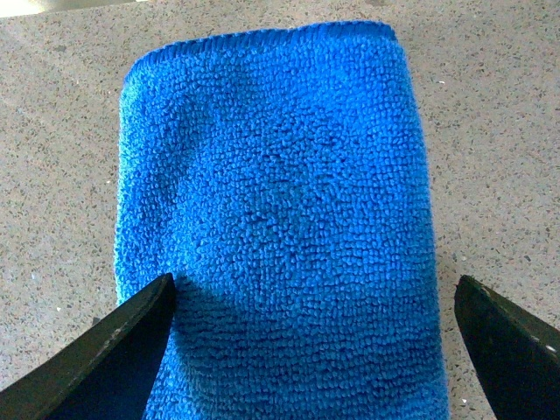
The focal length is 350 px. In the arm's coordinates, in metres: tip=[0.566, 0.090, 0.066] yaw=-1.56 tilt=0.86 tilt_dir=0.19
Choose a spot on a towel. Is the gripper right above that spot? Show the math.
Towel: at (272, 175)
Where the gripper would land: (310, 288)
Error right in the picture ≈ -0.009 m
Error up in the picture ≈ 0.028 m
Picture right, in the arm's axes = (cos(yaw), sin(yaw)) = (cos(-1.56), sin(-1.56)) = (0.011, -1.000)
Picture up, in the arm's axes = (-sin(yaw), cos(yaw)) = (1.000, 0.011)
Move = error right * picture right + error up * picture up = -0.009 * (0.011, -1.000) + 0.028 * (1.000, 0.011) = (0.028, 0.009) m
New position = tip + move = (0.566, 0.090) + (0.028, 0.009) = (0.594, 0.099) m
Length of the move = sqrt(0.028^2 + 0.009^2) = 0.029 m
Lined up (within 0.02 m)? 0.029 >= 0.02, so no
